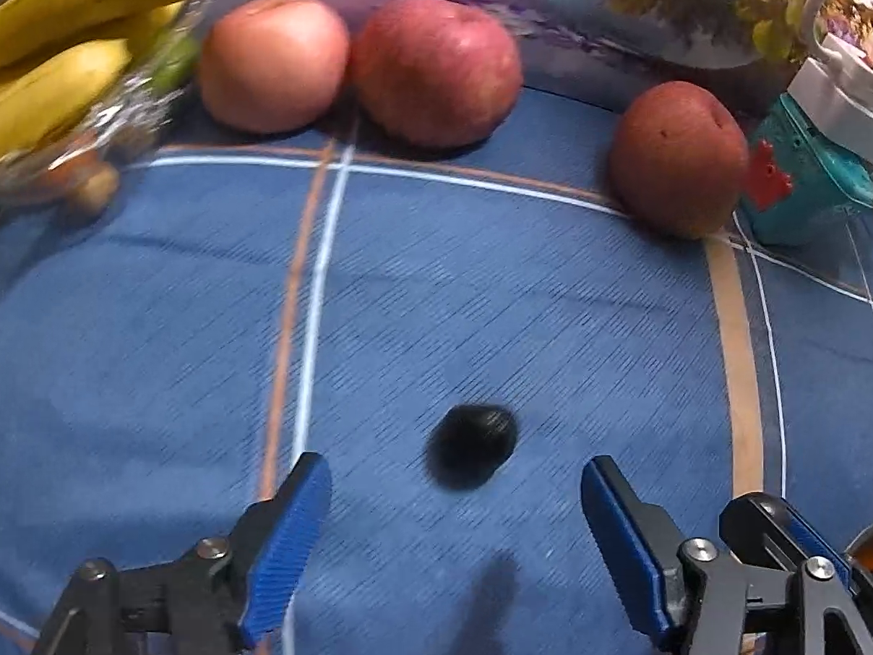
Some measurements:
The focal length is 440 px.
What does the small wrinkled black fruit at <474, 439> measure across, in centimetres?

2.5 centimetres

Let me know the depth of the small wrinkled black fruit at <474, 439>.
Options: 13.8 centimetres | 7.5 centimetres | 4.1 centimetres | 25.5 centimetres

13.8 centimetres

